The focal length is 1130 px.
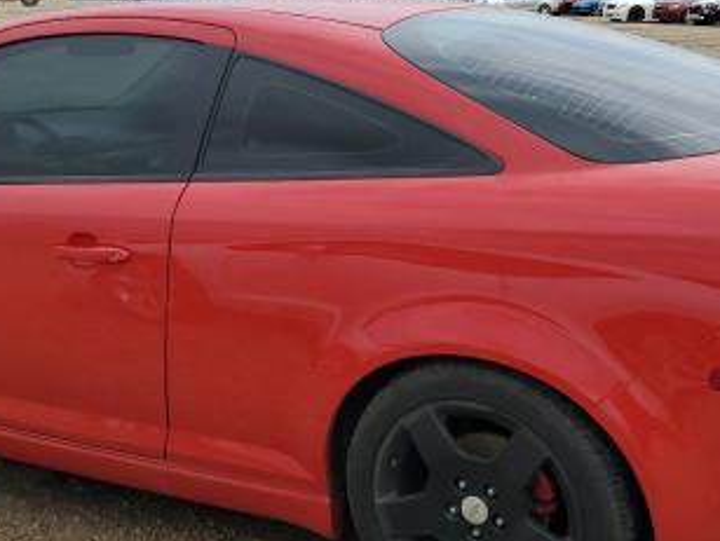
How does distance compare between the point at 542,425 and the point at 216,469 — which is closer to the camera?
the point at 542,425

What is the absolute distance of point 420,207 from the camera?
2541 mm

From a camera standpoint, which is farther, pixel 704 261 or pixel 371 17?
pixel 371 17

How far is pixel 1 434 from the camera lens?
326cm

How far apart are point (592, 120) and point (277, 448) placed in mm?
1105

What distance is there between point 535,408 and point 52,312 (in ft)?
4.45

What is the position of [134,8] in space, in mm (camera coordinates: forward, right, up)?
(3220, -646, 754)

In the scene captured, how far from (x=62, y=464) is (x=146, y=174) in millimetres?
889

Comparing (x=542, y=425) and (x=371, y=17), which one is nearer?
(x=542, y=425)

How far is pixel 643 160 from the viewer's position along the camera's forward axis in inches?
98.6

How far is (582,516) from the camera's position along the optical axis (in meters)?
2.45

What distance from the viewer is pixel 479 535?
8.58 feet

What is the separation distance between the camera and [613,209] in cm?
237

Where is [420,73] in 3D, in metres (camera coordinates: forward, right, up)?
(2.71, 0.15, 0.47)

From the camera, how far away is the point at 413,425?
2.60 metres

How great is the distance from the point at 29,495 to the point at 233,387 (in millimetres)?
1094

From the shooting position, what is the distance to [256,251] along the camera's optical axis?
2.71m

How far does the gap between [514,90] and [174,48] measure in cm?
93

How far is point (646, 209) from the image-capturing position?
92.5 inches

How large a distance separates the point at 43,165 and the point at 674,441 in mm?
1842

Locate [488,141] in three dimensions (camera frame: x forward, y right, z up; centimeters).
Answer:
(256, 29, 29)
